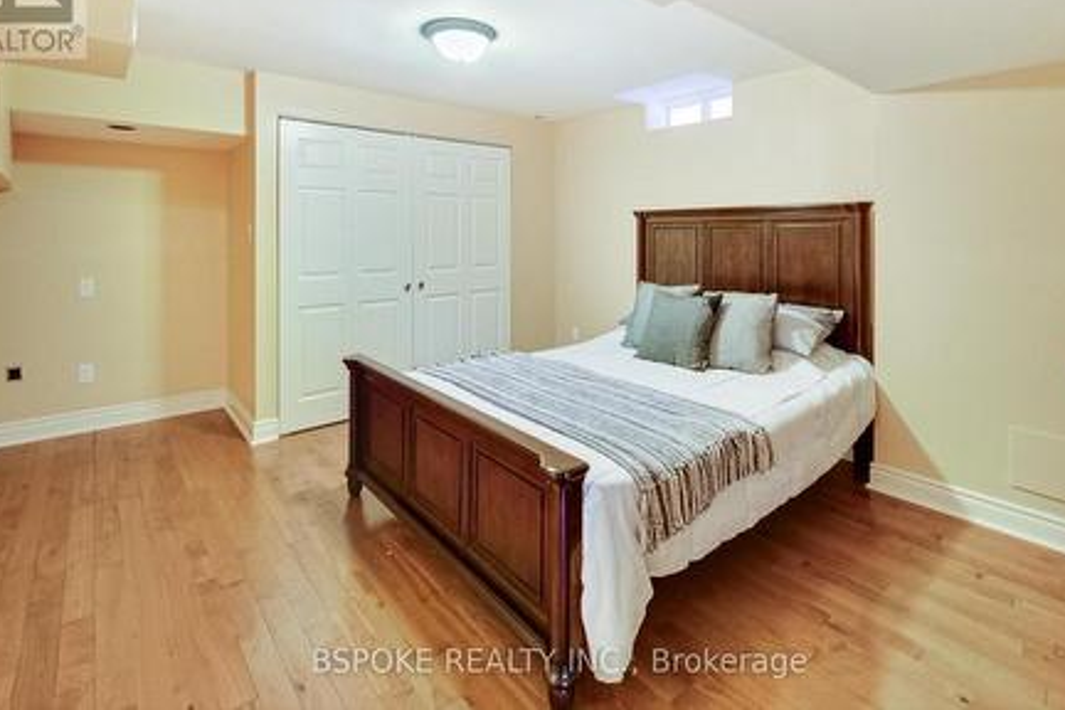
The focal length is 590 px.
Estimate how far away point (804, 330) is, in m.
3.17
